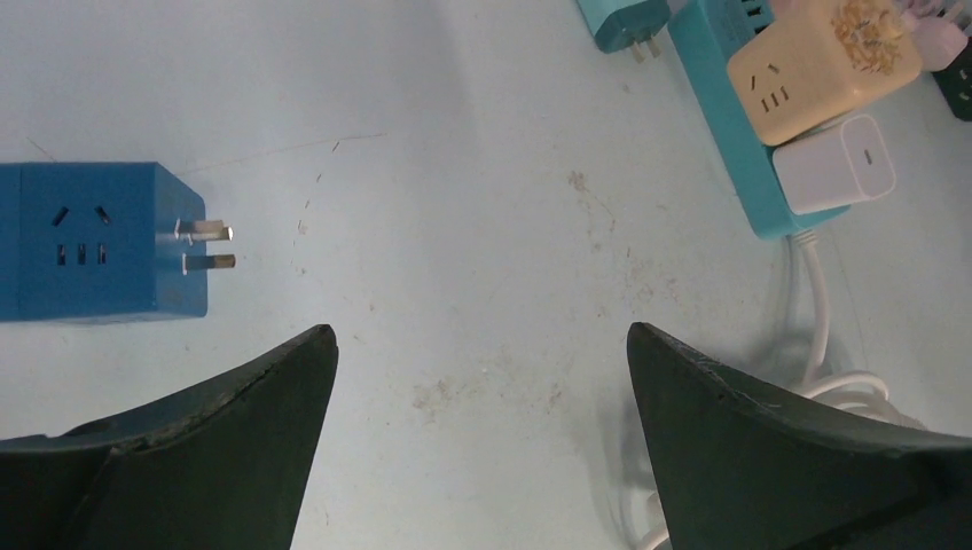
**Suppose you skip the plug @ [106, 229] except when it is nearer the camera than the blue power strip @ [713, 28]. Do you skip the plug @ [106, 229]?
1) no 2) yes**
1

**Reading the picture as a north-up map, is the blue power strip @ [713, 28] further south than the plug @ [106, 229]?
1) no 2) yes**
1

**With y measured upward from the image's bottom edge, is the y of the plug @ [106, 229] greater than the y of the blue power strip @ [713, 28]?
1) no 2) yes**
1

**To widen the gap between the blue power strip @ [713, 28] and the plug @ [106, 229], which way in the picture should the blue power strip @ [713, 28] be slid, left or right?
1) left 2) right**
2

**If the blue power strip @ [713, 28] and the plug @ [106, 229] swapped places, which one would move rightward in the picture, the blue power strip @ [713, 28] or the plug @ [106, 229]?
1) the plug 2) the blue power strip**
1

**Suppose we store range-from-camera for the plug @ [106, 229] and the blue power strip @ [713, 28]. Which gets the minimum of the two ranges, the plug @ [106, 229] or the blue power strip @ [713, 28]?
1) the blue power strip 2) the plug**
2

